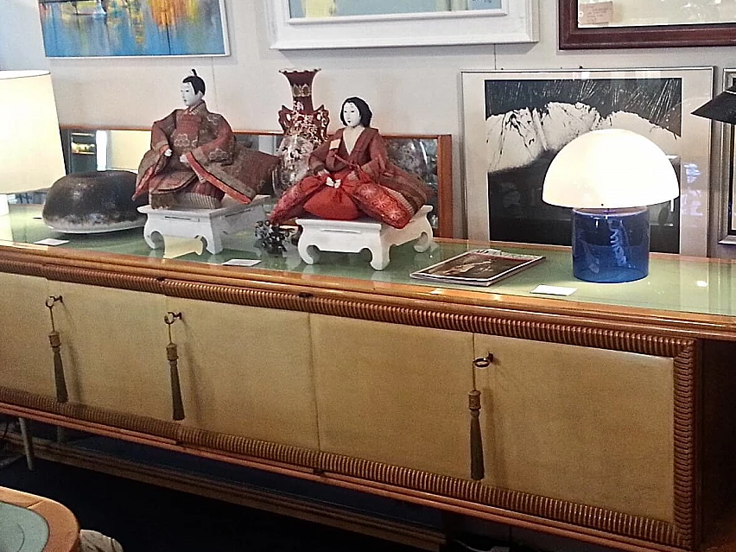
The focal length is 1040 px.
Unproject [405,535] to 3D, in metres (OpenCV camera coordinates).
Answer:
(0.10, 0.71, 2.86)

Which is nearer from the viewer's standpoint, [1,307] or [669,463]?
[669,463]

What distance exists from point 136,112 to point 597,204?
166 centimetres

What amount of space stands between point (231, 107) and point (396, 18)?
63 cm

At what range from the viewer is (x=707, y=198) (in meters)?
2.36

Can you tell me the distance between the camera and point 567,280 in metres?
2.21

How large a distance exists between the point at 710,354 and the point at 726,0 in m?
0.80

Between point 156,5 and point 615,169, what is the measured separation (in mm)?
1592

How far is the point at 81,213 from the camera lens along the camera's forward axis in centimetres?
286

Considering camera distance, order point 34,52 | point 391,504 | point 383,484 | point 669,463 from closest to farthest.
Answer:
point 669,463 → point 383,484 → point 391,504 → point 34,52

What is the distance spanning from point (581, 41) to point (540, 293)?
675 mm

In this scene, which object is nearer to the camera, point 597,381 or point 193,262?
point 597,381

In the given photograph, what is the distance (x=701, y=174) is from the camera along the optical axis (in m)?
2.36

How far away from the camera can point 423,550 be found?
2836mm

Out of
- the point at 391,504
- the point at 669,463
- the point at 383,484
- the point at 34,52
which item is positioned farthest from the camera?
the point at 34,52

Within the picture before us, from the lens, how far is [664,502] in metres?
1.99

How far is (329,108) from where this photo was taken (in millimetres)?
2852

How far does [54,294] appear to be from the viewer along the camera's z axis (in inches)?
109

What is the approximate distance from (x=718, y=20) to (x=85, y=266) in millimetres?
1626

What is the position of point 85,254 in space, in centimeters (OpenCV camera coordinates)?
(-72, -6, 269)

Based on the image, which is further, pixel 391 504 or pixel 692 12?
pixel 391 504

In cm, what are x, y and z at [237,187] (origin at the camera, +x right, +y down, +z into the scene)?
(-33, -22, 263)

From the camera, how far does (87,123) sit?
3.34 metres
